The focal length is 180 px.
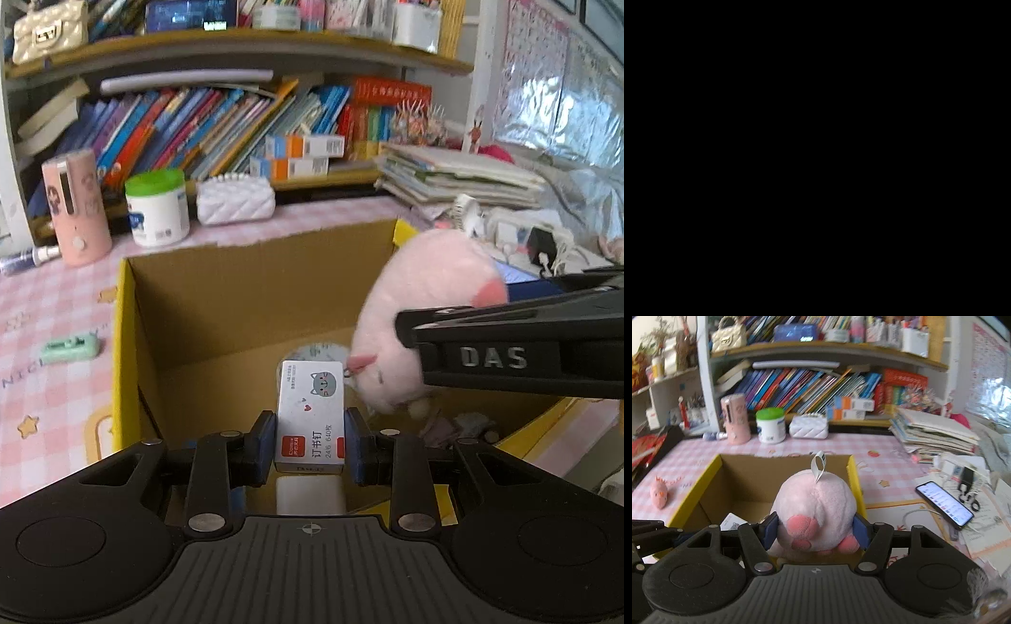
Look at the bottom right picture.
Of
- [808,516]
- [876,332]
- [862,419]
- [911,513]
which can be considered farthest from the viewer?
[862,419]

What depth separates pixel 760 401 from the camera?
2.104 feet

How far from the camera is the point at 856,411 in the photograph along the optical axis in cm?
62.6

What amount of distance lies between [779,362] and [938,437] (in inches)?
23.06

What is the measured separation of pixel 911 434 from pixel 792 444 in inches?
14.88

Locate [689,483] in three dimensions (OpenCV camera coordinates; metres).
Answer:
(-0.350, 0.027, 0.404)

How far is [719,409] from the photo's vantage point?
0.61m

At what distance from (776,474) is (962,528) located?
392 millimetres

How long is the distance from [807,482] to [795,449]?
0.43 m

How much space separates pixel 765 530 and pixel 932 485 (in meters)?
0.44

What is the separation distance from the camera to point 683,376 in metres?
0.70

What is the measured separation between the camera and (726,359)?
53.2 cm

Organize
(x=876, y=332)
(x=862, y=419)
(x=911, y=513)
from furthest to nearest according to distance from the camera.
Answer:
(x=862, y=419) > (x=876, y=332) > (x=911, y=513)

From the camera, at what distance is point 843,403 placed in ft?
2.01

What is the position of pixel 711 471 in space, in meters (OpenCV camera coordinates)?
(-0.177, -0.005, 0.266)

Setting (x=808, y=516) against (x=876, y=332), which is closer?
(x=808, y=516)

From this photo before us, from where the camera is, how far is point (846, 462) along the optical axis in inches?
11.53

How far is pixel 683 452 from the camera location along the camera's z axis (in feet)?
1.79

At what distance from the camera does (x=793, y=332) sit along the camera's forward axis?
0.47 m

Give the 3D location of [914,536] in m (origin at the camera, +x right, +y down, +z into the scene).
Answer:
(0.048, 0.031, 0.073)

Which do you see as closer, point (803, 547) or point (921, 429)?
point (803, 547)

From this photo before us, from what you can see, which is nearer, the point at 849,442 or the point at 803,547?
the point at 803,547

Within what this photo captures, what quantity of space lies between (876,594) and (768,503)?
336 millimetres
